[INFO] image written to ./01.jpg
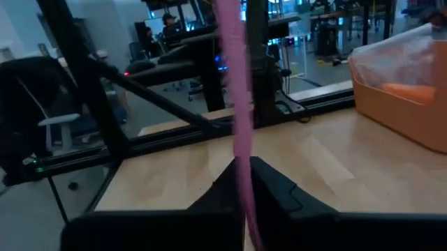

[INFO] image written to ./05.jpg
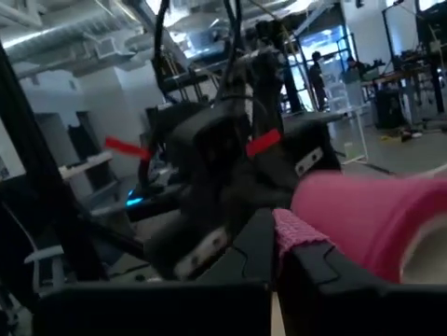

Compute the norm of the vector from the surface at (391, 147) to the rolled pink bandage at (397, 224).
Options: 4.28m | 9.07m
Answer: 4.28m
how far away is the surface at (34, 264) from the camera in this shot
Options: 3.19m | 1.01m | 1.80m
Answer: 1.80m
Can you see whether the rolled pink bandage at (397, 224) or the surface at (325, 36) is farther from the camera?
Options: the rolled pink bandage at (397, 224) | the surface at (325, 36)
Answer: the surface at (325, 36)
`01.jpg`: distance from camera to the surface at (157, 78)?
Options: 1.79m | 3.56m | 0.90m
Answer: 0.90m
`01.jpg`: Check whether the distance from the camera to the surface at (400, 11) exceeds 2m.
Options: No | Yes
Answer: Yes
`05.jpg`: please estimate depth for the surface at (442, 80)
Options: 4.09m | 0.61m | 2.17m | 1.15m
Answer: 4.09m
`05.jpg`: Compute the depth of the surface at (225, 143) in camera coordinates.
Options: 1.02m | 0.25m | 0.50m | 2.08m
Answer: 0.25m
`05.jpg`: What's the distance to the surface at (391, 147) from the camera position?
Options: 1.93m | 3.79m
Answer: 3.79m
